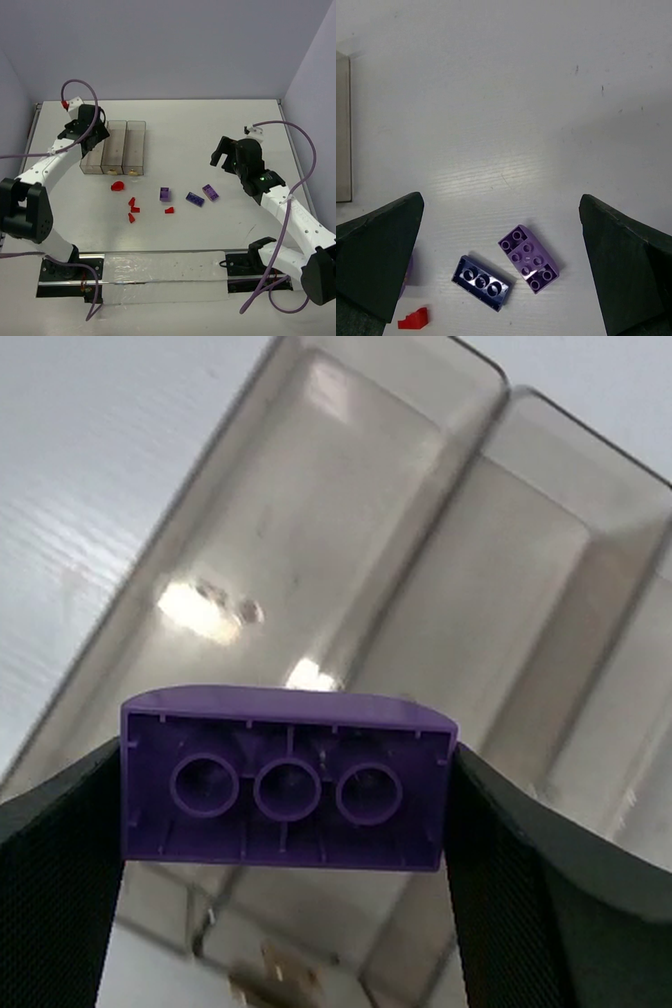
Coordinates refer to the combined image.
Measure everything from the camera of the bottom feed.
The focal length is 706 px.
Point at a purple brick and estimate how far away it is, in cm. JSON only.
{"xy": [281, 791], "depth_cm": 12.7}
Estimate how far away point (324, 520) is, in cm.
29.2
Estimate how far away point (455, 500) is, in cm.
30.1
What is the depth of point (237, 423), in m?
0.287
